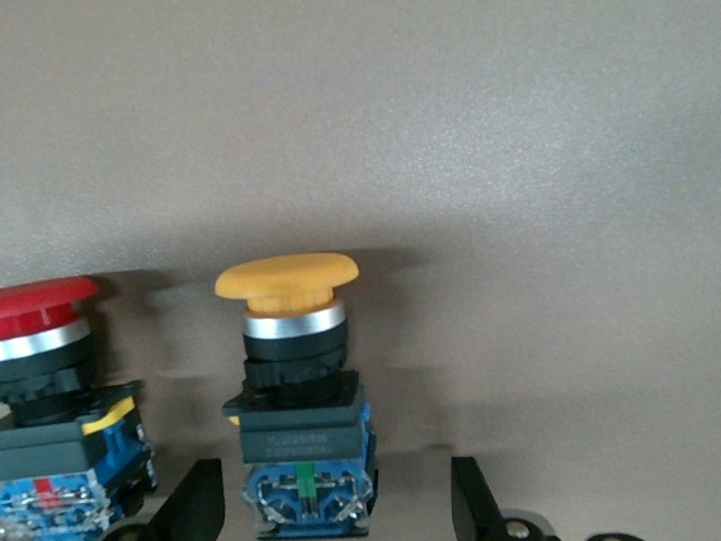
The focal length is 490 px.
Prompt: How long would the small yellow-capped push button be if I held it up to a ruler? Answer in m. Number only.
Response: 0.037

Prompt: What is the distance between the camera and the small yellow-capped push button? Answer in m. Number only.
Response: 0.130

